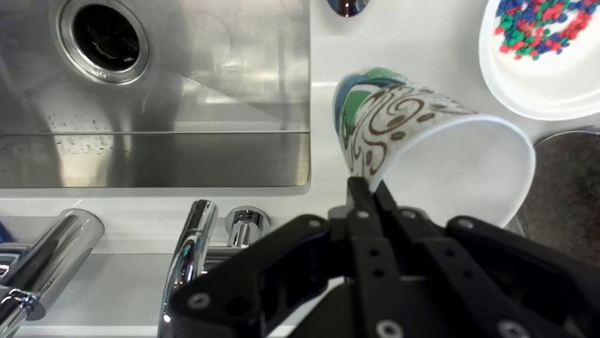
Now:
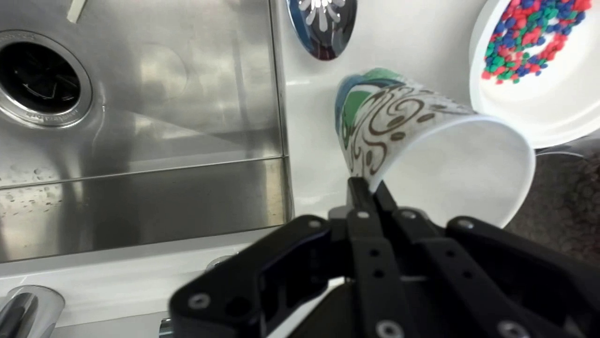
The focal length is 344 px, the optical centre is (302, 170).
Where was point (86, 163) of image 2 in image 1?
[137, 119]
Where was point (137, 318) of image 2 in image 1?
[164, 254]
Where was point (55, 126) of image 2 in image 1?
[114, 83]
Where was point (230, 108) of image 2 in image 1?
[269, 79]
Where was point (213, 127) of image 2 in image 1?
[249, 97]
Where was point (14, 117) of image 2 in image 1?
[83, 71]
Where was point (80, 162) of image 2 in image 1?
[131, 117]
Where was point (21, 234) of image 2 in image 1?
[76, 169]
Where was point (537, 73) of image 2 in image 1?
[558, 51]
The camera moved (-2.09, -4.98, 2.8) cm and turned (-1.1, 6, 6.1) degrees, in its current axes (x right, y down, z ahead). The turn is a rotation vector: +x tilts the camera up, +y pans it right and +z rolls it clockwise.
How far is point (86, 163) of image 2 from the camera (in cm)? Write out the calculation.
Match in image 1: (137, 119)
Lens distortion: small
With the camera's turn undone = (137, 119) rotated by (1.1, -6, -6.1) degrees = (84, 130)
Shift in y = 130 - 163 = -33 px
Pixels from centre = 130 - 170 = -40 px
Depth = (focal length * move down - pixels from centre * move ahead) / shift = (344 * (-4.98) - (-40) * 2.8) / (-33) = (-1713.12 - (-112)) / (-33) = -1601.12 / (-33) = 48.5 cm
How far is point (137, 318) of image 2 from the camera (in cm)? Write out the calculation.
Match in image 1: (164, 254)
Lens distortion: small
With the camera's turn undone = (164, 254) rotated by (1.1, -6, -6.1) degrees = (131, 268)
Shift in y = 268 - 318 = -50 px
Pixels from centre = 268 - 170 = 98 px
Depth = (focal length * move down - pixels from centre * move ahead) / shift = (344 * (-4.98) - 98 * 2.8) / (-50) = (-1713.12 - 274.4) / (-50) = -1987.52 / (-50) = 39.8 cm
